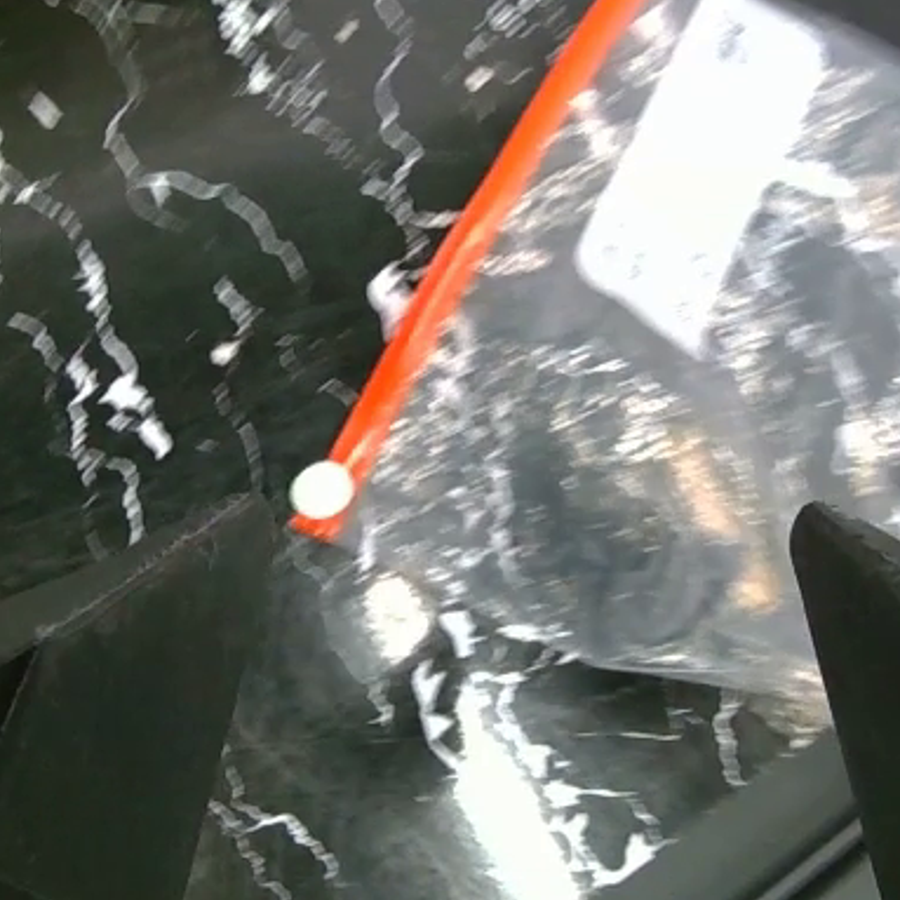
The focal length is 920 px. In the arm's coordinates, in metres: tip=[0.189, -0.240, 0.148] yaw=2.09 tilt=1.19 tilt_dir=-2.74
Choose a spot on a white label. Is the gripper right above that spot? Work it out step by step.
White label: pixel (724, 109)
Spot straight below the gripper: (401, 608)
Gap right in the picture ≈ 0.114 m
Gap up in the picture ≈ 0.198 m
Picture right, in the arm's axes = (cos(yaw), sin(yaw)) = (cos(2.09), sin(2.09)) = (-0.496, 0.868)
Picture up, in the arm's axes = (-sin(yaw), cos(yaw)) = (-0.868, -0.496)
Move = gap right × picture right + gap up × picture up = 0.114 × (-0.496, 0.868) + 0.198 × (-0.868, -0.496) = (-0.228, 0.001) m
Target = tip + move = (0.189, -0.240) + (-0.228, 0.001) = (-0.039, -0.239) m
Distance to move = √((-0.228)² + 0.001²) = 0.228 m
Lined up (within 0.02 m)? 0.228 ≥ 0.02, so no
